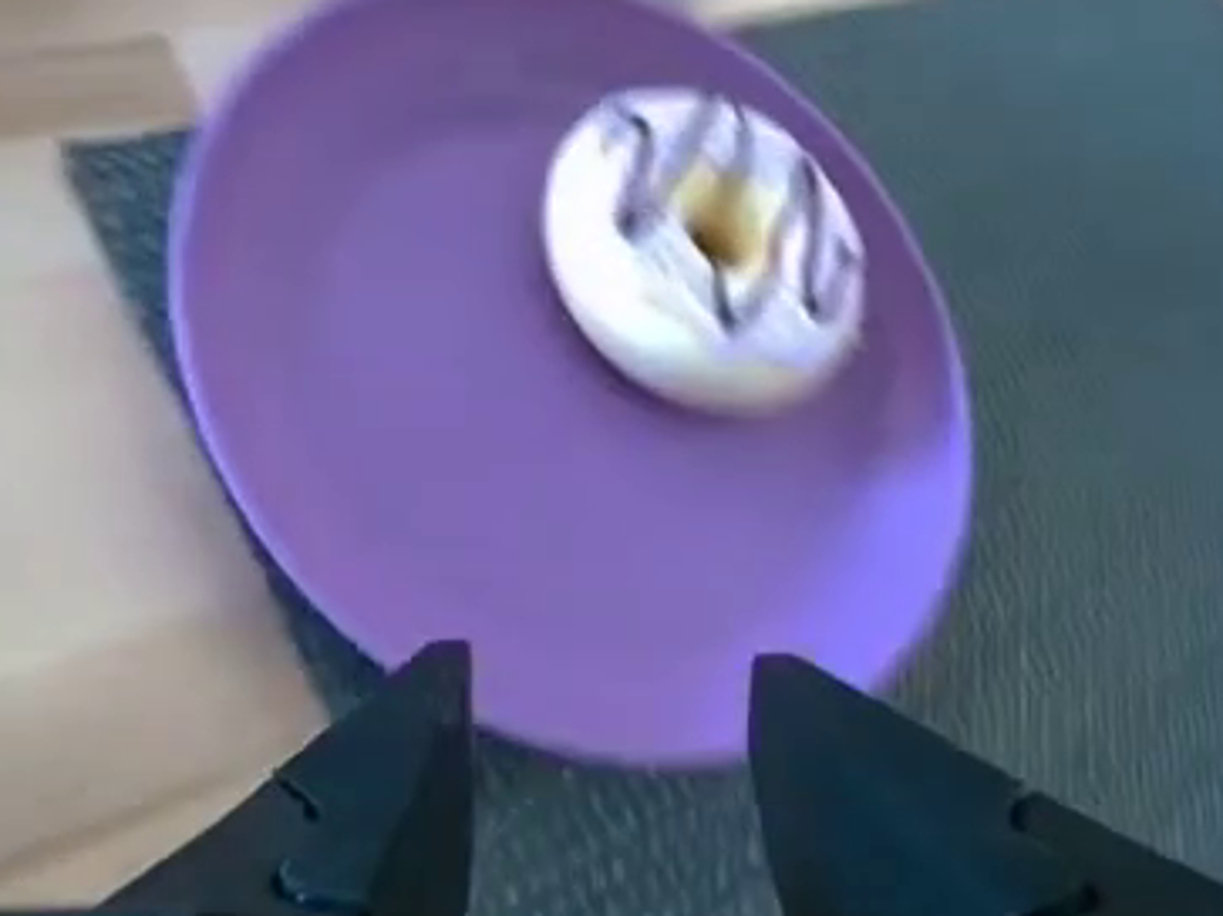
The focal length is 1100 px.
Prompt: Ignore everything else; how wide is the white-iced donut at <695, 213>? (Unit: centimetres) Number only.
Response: 8.4

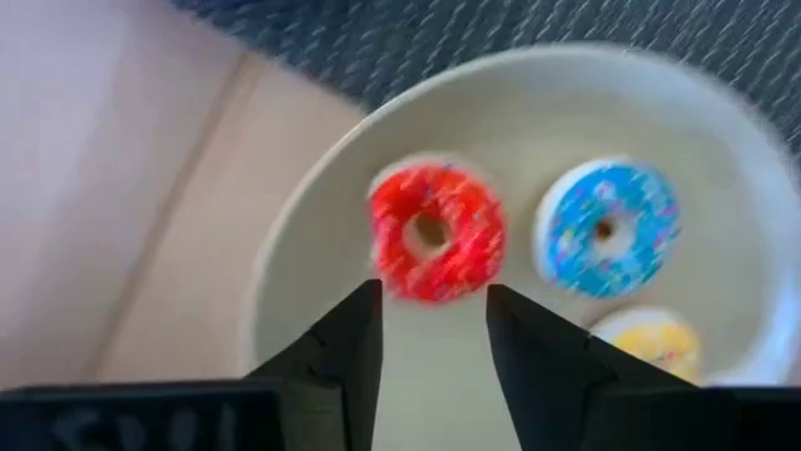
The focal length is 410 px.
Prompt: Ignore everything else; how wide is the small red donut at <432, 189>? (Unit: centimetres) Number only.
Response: 4.2

